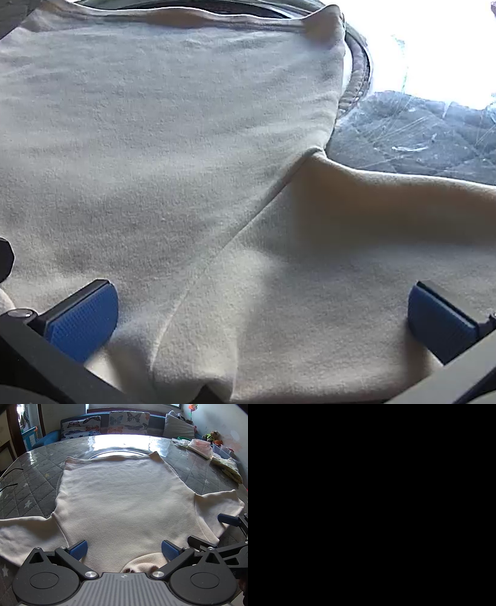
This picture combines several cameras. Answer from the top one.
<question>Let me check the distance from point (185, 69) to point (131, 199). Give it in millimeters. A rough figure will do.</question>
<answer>I'd say 129 millimeters.</answer>
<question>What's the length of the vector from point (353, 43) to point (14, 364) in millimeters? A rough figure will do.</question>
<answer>313 millimeters</answer>
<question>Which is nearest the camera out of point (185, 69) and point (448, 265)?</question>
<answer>It's point (448, 265).</answer>
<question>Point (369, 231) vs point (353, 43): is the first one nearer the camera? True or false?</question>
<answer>True</answer>
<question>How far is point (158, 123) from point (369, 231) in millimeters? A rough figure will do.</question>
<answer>Looks like 130 millimeters.</answer>
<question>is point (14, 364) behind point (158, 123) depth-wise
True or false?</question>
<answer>False</answer>
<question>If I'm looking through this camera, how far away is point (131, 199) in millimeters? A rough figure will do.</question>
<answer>Maybe 192 millimeters.</answer>
